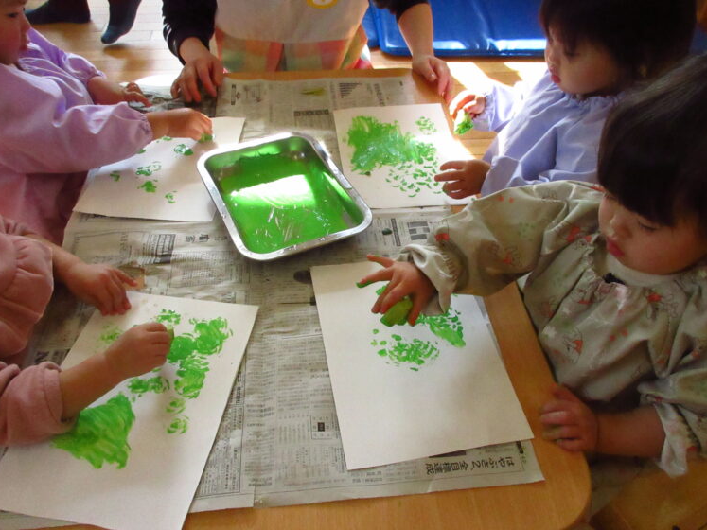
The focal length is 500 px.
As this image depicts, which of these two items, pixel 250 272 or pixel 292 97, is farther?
pixel 292 97

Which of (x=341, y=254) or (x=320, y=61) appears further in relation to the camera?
(x=320, y=61)

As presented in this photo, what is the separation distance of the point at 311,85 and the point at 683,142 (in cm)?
83

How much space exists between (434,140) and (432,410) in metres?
0.60

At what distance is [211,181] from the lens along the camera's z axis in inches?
35.2

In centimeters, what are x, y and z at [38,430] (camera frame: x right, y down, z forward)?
(-35, 18, 56)

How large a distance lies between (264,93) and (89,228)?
503 millimetres

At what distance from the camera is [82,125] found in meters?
0.87

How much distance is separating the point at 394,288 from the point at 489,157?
22.0 inches

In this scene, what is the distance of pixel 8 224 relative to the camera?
29.6 inches

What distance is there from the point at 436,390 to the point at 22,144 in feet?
2.54

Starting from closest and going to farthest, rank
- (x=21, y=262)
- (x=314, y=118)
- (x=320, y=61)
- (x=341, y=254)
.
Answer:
(x=21, y=262), (x=341, y=254), (x=314, y=118), (x=320, y=61)

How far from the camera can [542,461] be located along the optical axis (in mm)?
594

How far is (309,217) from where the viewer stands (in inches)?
34.7

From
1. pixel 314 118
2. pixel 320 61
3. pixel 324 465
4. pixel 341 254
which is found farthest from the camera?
pixel 320 61

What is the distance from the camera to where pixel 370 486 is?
1.85 feet

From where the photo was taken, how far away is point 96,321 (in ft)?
2.32

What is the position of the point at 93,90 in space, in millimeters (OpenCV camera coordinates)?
(-558, -374, 1077)

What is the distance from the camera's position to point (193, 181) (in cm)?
93

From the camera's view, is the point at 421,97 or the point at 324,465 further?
the point at 421,97

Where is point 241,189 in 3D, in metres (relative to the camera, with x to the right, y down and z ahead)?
(-0.21, -0.14, 0.93)

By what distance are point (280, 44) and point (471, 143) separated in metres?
0.95

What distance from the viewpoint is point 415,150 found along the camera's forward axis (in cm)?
101
